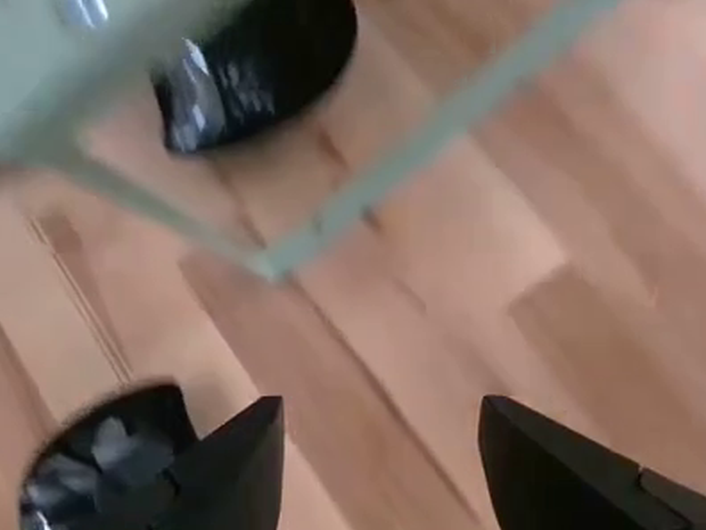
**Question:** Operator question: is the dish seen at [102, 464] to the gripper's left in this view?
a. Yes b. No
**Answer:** a

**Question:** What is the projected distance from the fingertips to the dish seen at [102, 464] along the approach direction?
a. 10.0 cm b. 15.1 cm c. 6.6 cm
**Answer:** a

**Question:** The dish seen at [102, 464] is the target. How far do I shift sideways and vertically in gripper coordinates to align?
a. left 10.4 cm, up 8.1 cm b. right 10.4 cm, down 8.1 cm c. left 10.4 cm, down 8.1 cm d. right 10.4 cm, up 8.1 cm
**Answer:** c

